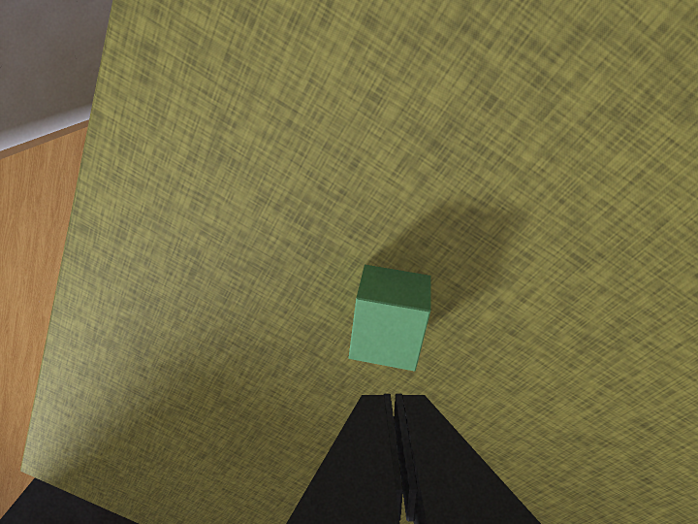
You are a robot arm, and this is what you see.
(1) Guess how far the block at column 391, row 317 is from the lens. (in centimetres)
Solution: ~19.2 cm
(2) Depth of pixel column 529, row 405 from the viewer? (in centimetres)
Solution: ~24.7 cm
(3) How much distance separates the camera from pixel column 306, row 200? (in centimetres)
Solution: ~20.1 cm
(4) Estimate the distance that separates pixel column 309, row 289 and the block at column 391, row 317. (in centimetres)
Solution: ~5.5 cm
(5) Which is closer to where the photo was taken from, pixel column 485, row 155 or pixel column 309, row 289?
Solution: Pixel column 485, row 155
